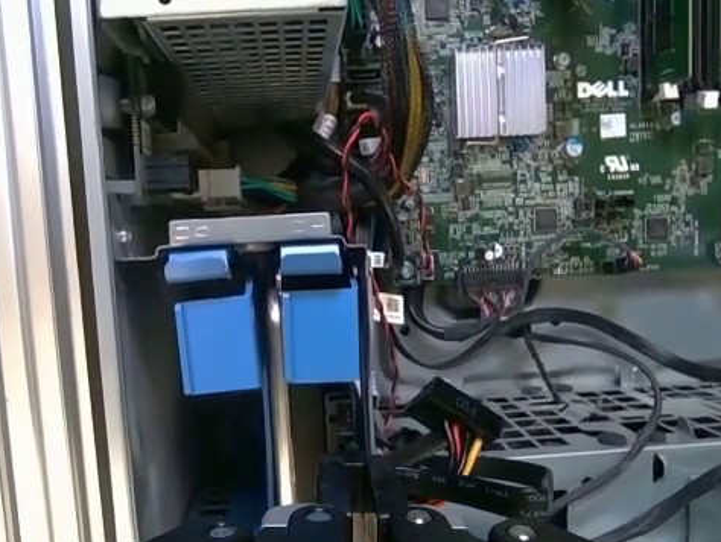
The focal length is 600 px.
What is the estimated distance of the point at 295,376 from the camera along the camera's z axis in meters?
0.166

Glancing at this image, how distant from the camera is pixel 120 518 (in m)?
0.155

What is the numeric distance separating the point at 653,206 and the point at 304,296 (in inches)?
8.99

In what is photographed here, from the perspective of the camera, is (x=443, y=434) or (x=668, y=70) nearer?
(x=443, y=434)

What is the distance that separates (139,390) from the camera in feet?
0.564

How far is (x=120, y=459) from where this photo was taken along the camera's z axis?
15.5 centimetres

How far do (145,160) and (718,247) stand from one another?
29.1 centimetres

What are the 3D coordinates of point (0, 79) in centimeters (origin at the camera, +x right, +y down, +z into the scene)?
(-18.7, -9.9, 30.0)

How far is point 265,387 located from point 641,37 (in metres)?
0.263

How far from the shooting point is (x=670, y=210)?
0.320 m

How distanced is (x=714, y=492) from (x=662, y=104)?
7.40 inches

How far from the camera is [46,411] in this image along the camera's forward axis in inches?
12.39

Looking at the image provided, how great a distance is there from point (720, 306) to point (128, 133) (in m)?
0.314

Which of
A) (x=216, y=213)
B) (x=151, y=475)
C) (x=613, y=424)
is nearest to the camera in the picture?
(x=151, y=475)

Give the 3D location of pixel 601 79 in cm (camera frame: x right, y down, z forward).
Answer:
(11.9, -9.4, 31.1)

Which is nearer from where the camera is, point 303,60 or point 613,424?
point 303,60

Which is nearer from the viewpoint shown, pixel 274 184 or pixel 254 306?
pixel 254 306

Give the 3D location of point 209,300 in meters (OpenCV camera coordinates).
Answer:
(-0.042, 0.008, 0.162)

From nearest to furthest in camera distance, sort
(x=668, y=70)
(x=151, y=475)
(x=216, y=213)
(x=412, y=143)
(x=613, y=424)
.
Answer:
(x=151, y=475), (x=216, y=213), (x=412, y=143), (x=613, y=424), (x=668, y=70)

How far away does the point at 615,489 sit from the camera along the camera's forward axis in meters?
0.237

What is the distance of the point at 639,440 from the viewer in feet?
0.780

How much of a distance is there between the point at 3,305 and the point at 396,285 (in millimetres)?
211

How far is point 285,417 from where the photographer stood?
17.2 centimetres
